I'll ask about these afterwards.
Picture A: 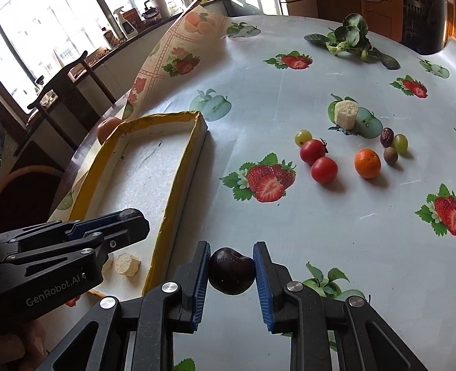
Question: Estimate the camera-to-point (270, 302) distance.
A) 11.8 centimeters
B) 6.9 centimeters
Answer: B

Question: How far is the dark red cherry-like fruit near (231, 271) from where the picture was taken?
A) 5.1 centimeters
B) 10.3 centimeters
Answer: B

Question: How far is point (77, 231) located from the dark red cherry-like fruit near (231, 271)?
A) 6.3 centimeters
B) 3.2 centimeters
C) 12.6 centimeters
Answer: C

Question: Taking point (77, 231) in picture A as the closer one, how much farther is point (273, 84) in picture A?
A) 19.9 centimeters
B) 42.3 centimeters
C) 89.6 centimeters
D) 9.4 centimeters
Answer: A

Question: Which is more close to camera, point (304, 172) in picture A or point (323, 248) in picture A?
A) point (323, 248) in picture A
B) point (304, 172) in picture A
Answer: A

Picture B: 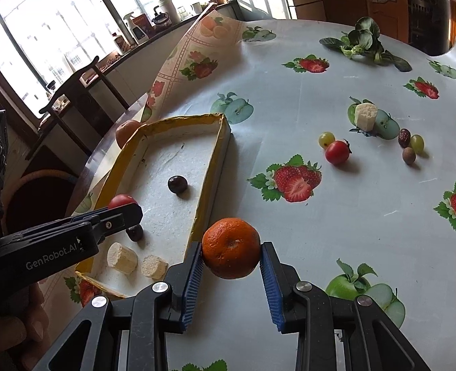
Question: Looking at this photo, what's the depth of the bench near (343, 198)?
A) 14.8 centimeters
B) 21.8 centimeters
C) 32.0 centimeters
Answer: B

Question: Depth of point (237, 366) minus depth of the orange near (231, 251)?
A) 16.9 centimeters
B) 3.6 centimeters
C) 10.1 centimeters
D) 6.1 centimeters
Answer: B

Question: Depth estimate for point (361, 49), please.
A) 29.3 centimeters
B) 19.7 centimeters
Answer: A

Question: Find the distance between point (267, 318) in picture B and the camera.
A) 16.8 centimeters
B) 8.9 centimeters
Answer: A

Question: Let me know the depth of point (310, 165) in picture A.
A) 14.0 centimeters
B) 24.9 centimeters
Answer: B

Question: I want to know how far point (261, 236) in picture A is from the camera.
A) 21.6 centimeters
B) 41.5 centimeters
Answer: A

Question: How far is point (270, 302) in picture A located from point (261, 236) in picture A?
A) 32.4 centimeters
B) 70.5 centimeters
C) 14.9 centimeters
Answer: C

